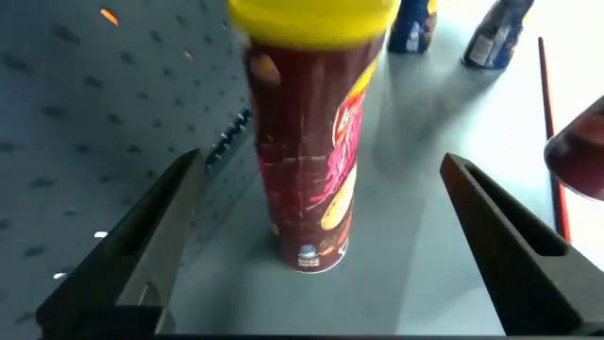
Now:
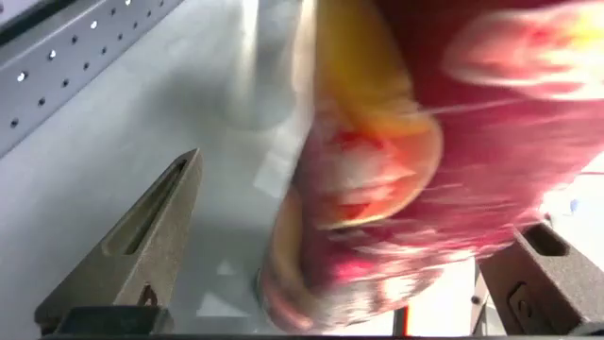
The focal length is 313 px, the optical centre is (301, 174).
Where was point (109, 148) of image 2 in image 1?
hidden
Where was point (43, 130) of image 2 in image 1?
[256, 181]
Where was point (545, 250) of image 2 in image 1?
on the gripper
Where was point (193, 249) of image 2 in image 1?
[381, 283]
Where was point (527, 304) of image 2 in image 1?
on the gripper
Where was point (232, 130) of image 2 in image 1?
[391, 182]
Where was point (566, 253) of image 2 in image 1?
on the gripper
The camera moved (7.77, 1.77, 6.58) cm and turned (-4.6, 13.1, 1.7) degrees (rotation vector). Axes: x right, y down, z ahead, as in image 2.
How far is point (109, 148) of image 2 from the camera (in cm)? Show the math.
In image 1: hidden, so can't triangulate
Depth by eye ≈ 24.3 cm
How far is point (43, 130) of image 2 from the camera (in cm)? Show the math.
In image 1: (256, 181)
Lens distortion: small
Without the rotation = (256, 181) rotated by (4.6, -13.1, -1.7) degrees = (179, 158)
Shift in x = 179 − 43 = 136 px
Pixels from centre = 179 − 301 = -122 px
Depth = (focal length × move right − pixels from centre × move ahead) ÷ shift = (313 × 7.77 − (-122) × 6.58) ÷ 136 = (2432.01 − (-802.76)) ÷ 136 = 3234.77 ÷ 136 = 23.8 cm
